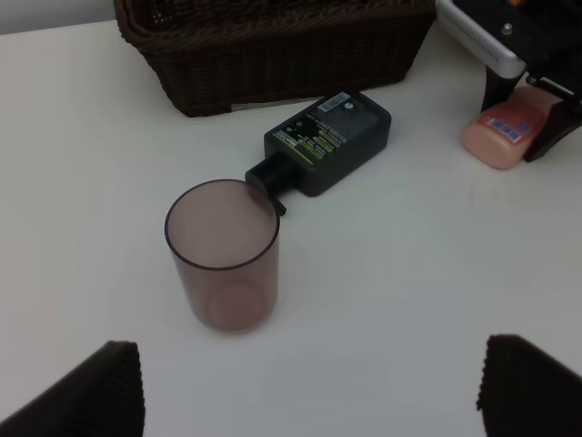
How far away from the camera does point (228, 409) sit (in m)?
0.36

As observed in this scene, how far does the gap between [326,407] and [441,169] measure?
0.792 ft

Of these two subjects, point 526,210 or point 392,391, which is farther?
point 526,210

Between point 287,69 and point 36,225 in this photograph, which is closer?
point 36,225

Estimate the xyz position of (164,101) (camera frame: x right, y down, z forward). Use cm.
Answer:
(-13.0, -12.0, 54.8)

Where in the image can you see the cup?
[223,260]

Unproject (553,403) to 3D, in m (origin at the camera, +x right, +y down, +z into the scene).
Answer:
(0.043, 0.030, 0.093)

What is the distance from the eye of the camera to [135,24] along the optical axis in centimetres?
45.4

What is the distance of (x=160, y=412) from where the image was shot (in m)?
0.36

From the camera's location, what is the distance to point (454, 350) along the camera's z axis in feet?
1.27

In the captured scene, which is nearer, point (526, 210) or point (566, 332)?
point (566, 332)

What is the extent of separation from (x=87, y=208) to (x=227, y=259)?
149 mm

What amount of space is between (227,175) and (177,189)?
0.149ft

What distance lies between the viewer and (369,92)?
1.838ft

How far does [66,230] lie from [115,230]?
0.128 ft

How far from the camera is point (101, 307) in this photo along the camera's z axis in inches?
15.99

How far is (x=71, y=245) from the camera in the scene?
44.0 centimetres

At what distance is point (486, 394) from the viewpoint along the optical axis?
12.1 cm
